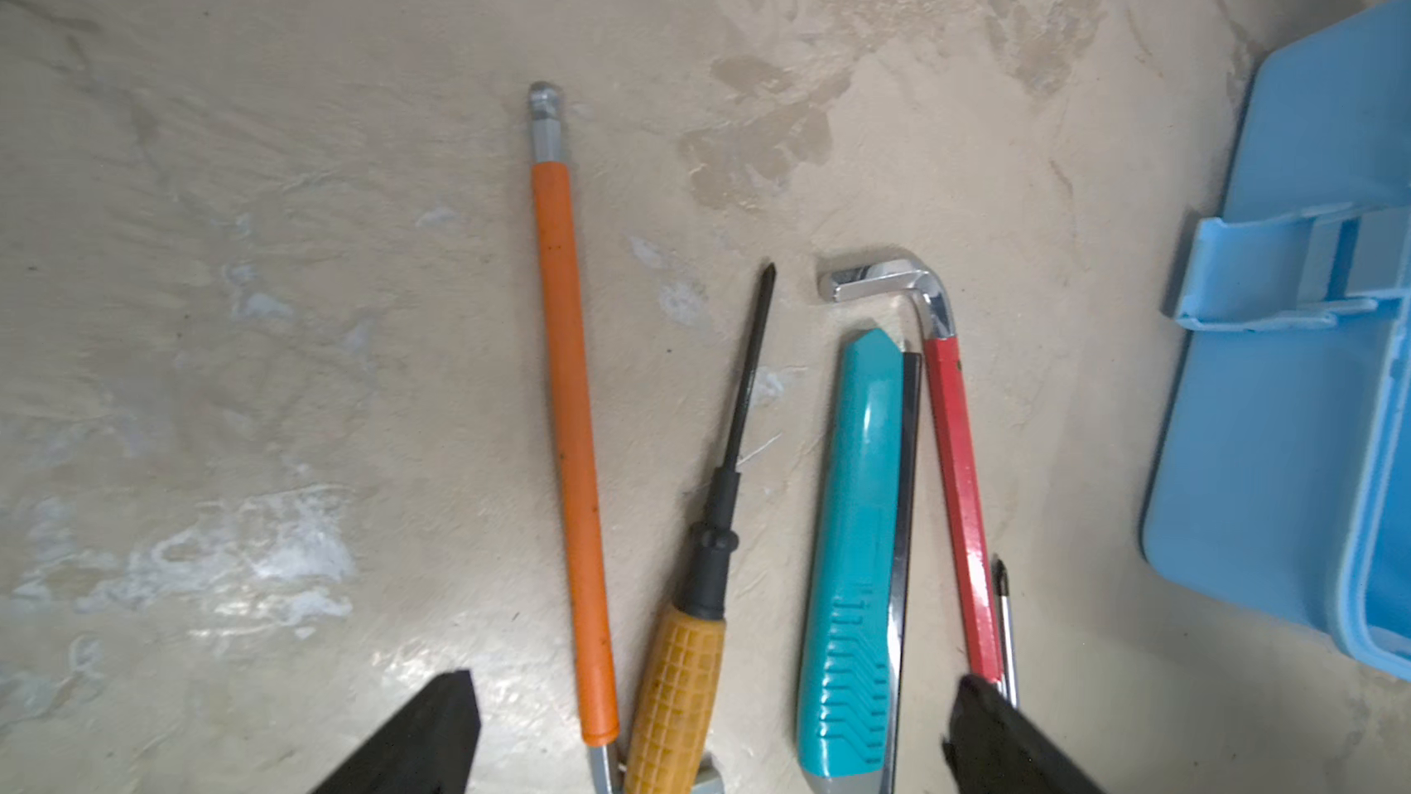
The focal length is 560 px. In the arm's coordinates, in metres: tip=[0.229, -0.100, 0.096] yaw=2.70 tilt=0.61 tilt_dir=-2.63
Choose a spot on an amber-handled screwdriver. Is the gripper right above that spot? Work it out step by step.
Amber-handled screwdriver: pixel (686, 647)
Where the gripper would land: (608, 582)
Offset right in the picture ≈ 0.022 m
Offset up in the picture ≈ -0.017 m
Picture right, in the arm's axes = (cos(yaw), sin(yaw)) = (cos(2.70), sin(2.70)) = (-0.904, 0.427)
Picture up, in the arm's axes = (-sin(yaw), cos(yaw)) = (-0.427, -0.904)
Move = offset right * picture right + offset up * picture up = 0.022 * (-0.904, 0.427) + (-0.017) * (-0.427, -0.904) = (-0.013, 0.025) m
New position = tip + move = (0.229, -0.100) + (-0.013, 0.025) = (0.216, -0.075) m
Length of the move = sqrt((-0.013)^2 + 0.025^2) = 0.028 m
Lined up (within 0.02 m)? 0.028 >= 0.02, so no
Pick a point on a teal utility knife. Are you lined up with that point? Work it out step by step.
Teal utility knife: pixel (841, 730)
Where the gripper would land: (608, 582)
Offset right in the picture ≈ 0.077 m
Offset up in the picture ≈ -0.053 m
Picture right, in the arm's axes = (cos(yaw), sin(yaw)) = (cos(2.70), sin(2.70)) = (-0.904, 0.427)
Picture up, in the arm's axes = (-sin(yaw), cos(yaw)) = (-0.427, -0.904)
Move = offset right * picture right + offset up * picture up = 0.077 * (-0.904, 0.427) + (-0.053) * (-0.427, -0.904) = (-0.047, 0.081) m
New position = tip + move = (0.229, -0.100) + (-0.047, 0.081) = (0.182, -0.019) m
Length of the move = sqrt((-0.047)^2 + 0.081^2) = 0.094 m
Lined up (within 0.02 m)? 0.094 >= 0.02, so no
